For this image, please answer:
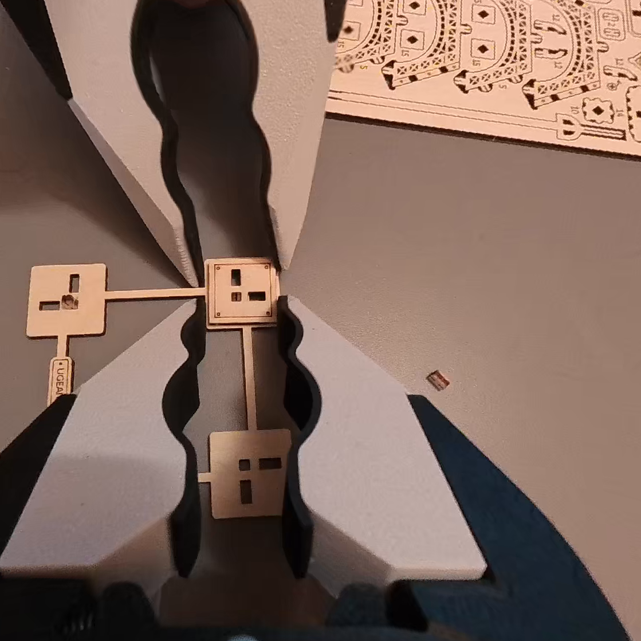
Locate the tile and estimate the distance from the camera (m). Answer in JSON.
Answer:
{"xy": [240, 289], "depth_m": 0.154}

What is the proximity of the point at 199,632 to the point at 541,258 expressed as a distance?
0.562ft

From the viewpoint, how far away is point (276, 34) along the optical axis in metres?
0.12

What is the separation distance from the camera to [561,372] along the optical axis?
170mm

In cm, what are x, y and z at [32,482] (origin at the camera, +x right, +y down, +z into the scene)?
(-4.7, 2.6, 6.6)

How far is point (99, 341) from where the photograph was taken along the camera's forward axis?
14.3 cm

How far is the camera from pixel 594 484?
15.9cm

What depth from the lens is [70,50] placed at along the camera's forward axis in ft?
0.37

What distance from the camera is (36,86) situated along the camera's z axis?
17.0 cm

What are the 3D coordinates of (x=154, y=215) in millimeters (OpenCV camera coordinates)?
(-52, -32, 137)

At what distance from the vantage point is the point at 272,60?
123mm

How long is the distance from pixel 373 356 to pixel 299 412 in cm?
5.9

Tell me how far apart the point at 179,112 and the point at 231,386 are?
0.11 metres

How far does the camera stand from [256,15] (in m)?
0.12

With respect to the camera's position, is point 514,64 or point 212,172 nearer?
point 212,172

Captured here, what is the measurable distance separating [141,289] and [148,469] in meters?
0.09
